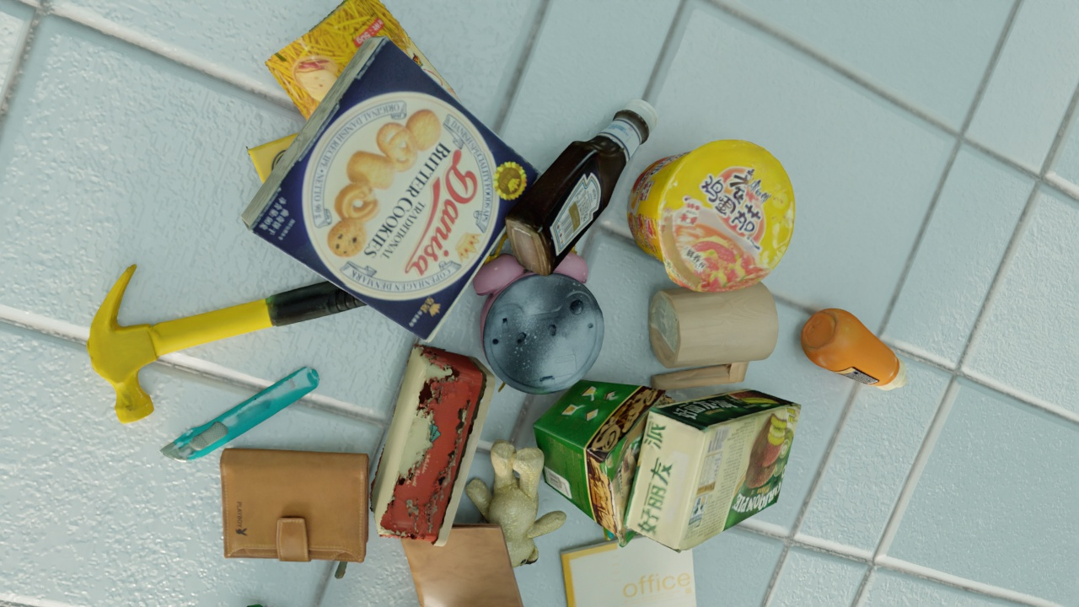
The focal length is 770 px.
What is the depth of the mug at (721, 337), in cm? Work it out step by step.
Edges: (648, 336), (777, 336)
Physical size ≈ 13.2 cm
Size in the image = 777 - 648 = 129 px
Distance = focal length · physical size / size in the image = 770 · 13.2 / 129 = 78.8 cm
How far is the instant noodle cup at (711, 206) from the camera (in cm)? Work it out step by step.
Edges: (627, 215), (795, 215)
Physical size ≈ 16.1 cm
Size in the image = 795 - 627 = 168 px
Distance = focal length · physical size / size in the image = 770 · 16.1 / 168 = 73.8 cm
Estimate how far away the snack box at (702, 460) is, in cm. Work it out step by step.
Edges: (627, 530), (800, 407)
Physical size ≈ 20.6 cm
Size in the image = √((800 - 627)² + (530 - 407)²) = 212 px
Distance = focal length · physical size / size in the image = 770 · 20.6 / 212 = 74.8 cm
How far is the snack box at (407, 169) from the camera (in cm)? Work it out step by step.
Edges: (459, 103), (330, 282)
Physical size ≈ 18.3 cm
Size in the image = √((459 - 330)² + (282 - 103)²) = 221 px
Distance = focal length · physical size / size in the image = 770 · 18.3 / 221 = 63.8 cm
